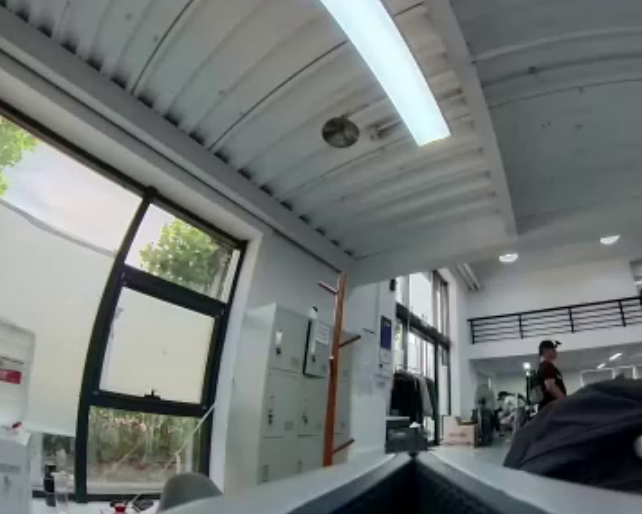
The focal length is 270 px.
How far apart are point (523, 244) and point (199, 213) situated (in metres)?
2.936

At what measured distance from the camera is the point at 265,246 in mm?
2616

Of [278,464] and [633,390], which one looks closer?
[633,390]

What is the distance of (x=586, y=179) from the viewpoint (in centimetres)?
155.6

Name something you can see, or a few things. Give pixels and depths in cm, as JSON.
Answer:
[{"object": "backpack", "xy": [608, 433], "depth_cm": 10.3}]

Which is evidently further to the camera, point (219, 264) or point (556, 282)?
point (556, 282)

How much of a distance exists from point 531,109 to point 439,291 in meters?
3.951

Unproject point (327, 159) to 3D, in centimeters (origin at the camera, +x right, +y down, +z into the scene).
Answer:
(2.7, -75.3, 218.2)

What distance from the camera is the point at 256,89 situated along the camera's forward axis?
1763 mm

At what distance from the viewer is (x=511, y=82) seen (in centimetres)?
128.2

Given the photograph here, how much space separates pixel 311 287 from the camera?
2.914 meters

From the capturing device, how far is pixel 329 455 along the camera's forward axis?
808 millimetres

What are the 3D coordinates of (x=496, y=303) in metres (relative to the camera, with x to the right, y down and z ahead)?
(3.241, 0.779, 4.316)

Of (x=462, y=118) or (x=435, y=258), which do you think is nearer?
(x=462, y=118)

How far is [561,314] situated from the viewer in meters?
3.393

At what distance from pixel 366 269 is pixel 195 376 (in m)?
2.122

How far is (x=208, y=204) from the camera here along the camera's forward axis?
2.344 metres

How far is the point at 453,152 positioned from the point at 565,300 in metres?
3.923
